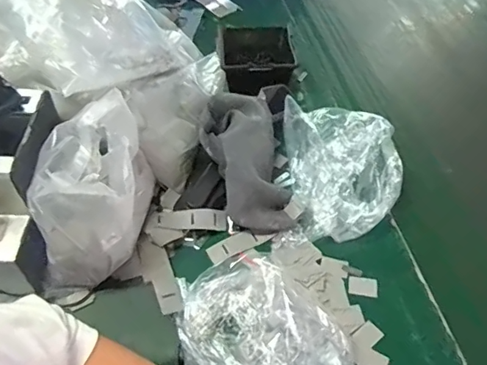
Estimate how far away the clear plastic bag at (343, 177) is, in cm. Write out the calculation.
Opposite edges: (340, 108), (340, 242)
True size ≈ 17.3 cm
Apparent size = 242 − 108 = 134 px
Focal length ≈ 470 px
Distance = focal length × true size / apparent size = 470 × 17.3 / 134 = 60.7 cm
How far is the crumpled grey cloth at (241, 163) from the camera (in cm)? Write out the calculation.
Opposite edges: (227, 92), (262, 234)
True size ≈ 18.5 cm
Apparent size = √((262 − 227)² + (234 − 92)²) = 146 px
Distance = focal length × true size / apparent size = 470 × 18.5 / 146 = 59.6 cm
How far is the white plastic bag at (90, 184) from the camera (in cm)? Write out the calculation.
Opposite edges: (94, 100), (93, 288)
True size ≈ 20.4 cm
Apparent size = √((94 − 93)² + (288 − 100)²) = 188 px
Distance = focal length × true size / apparent size = 470 × 20.4 / 188 = 51.0 cm
